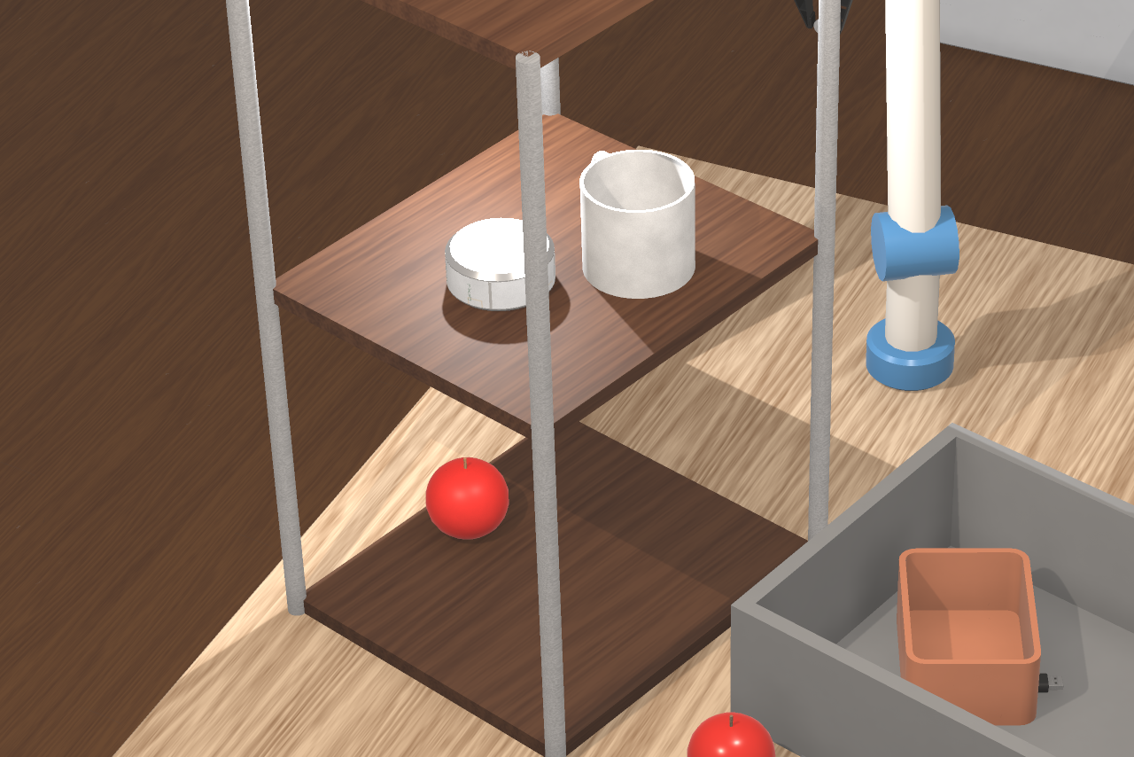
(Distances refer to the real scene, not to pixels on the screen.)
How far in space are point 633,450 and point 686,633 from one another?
0.250 metres

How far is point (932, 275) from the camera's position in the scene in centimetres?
296.3

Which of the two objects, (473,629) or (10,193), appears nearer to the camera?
(473,629)

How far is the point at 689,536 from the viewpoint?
283.6 cm

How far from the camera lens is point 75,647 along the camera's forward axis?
12.244 ft

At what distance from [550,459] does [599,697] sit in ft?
1.003

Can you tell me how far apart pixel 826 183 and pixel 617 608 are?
0.414 m

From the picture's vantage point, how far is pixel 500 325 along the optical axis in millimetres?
2546

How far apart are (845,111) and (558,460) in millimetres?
1769

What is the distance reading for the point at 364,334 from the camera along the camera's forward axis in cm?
254.1

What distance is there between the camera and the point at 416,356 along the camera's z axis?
8.255 feet

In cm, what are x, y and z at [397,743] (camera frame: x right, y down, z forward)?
(-13.6, 29.2, 266.0)

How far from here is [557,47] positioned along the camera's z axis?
7.446ft

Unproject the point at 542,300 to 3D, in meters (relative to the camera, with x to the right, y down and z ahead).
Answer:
(-0.017, -0.055, 2.359)

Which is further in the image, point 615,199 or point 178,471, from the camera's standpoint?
point 178,471

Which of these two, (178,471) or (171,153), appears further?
(171,153)

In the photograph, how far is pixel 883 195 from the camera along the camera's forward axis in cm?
442.3
